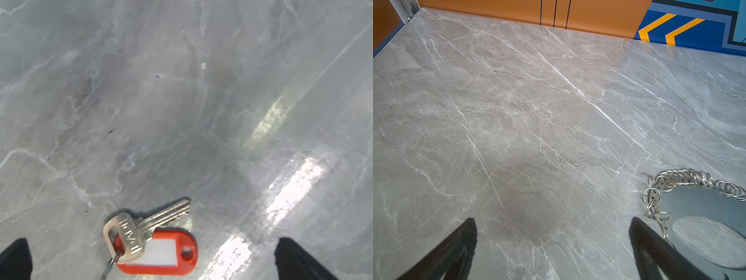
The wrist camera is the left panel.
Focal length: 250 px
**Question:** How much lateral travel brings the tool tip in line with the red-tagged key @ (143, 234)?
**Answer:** Roughly 0.4 cm to the left for the red-tagged key @ (143, 234).

